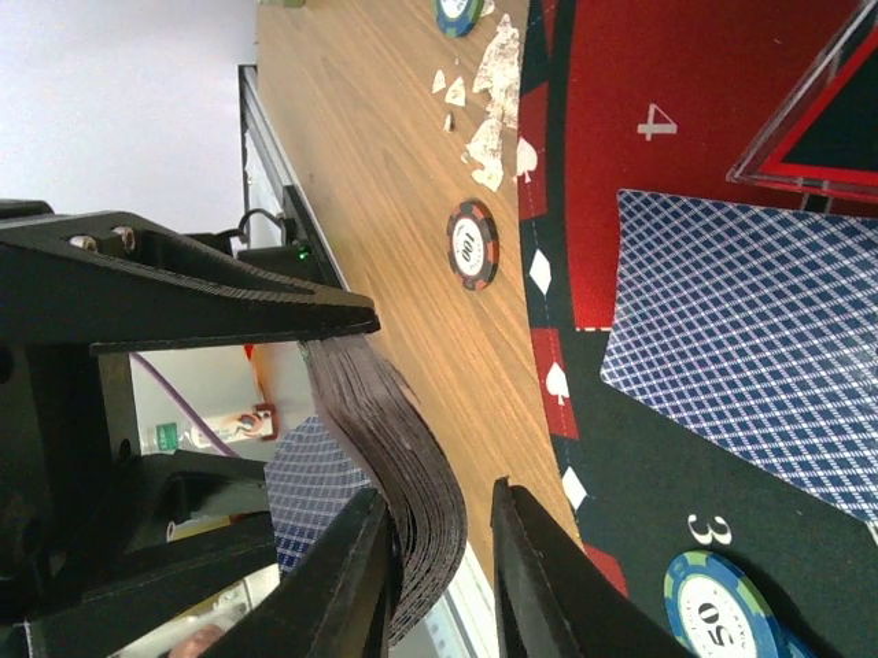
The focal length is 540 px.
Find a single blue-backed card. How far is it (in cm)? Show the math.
Pixel: (741, 329)
Edge pixels: (738, 455), (762, 208)
Size in pixels = √((762 − 738)² + (455 − 208)²) = 248 px
Physical size ≈ 6.1 cm
Depth = focal length × physical size / size in pixels = 540 × 6.1 / 248 = 13.3 cm
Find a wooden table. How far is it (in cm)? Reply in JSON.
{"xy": [384, 136], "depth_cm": 31.0}
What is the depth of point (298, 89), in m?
0.448
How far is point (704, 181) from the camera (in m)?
0.135
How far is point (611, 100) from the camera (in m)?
0.156
